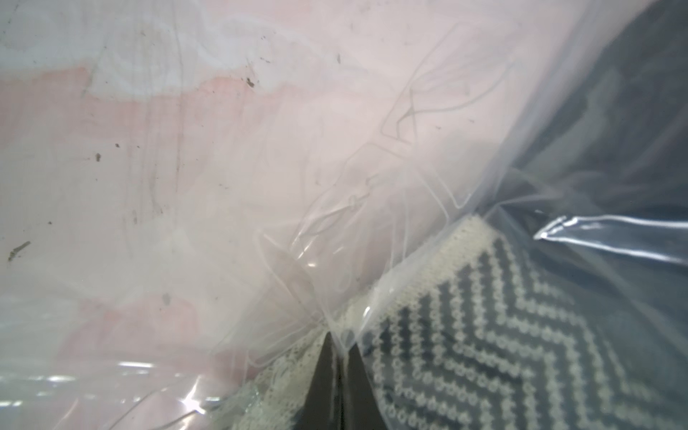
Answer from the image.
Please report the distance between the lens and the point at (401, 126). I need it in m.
0.149 meters.
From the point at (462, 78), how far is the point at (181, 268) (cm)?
20.1 centimeters.
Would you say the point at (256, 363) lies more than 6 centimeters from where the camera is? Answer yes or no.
Yes.
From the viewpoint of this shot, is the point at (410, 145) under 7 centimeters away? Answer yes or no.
No.
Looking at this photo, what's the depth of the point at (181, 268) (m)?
0.134 meters.
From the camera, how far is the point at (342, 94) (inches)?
5.8 inches.
